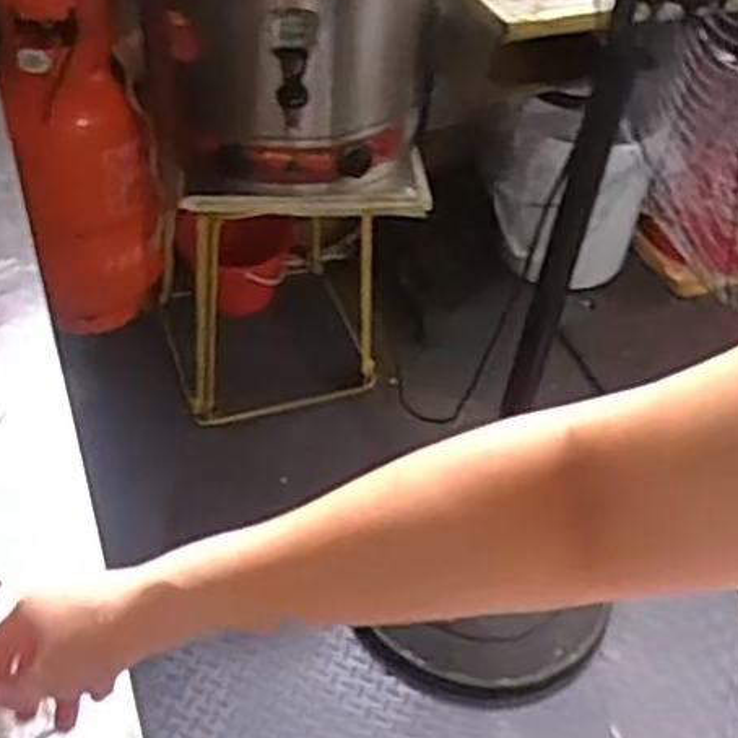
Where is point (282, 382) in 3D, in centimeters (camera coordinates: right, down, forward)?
(-18.4, 2.8, 201.1)

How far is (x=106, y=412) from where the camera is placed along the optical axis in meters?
1.606

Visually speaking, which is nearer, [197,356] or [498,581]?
[498,581]

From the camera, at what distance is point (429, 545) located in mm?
411

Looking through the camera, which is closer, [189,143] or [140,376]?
[189,143]

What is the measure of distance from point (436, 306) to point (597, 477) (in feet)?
4.770

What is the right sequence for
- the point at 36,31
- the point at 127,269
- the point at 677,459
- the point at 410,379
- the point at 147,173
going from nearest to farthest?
1. the point at 677,459
2. the point at 36,31
3. the point at 147,173
4. the point at 127,269
5. the point at 410,379

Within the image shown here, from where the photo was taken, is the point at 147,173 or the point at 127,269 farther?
the point at 127,269

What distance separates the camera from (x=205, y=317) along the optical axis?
62.23 inches

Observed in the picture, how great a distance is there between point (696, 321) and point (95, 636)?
5.404 feet

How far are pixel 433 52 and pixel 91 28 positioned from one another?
51.7 cm

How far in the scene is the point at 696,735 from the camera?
133.1 centimetres

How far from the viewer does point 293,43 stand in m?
1.149

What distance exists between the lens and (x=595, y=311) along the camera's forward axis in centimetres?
194.3

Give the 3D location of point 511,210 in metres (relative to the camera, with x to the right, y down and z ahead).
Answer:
(0.266, -0.299, 1.797)

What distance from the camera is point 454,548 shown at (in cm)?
41.0

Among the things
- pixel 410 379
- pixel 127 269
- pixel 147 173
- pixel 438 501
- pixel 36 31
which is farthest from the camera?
pixel 410 379

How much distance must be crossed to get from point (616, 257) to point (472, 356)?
0.356 metres

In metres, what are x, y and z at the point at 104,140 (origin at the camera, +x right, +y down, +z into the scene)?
(-0.402, -0.347, 1.401)

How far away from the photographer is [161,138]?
1403 millimetres

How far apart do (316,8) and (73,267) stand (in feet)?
2.228

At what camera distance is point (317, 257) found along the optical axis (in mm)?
1858

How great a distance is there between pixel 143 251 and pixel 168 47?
411 millimetres
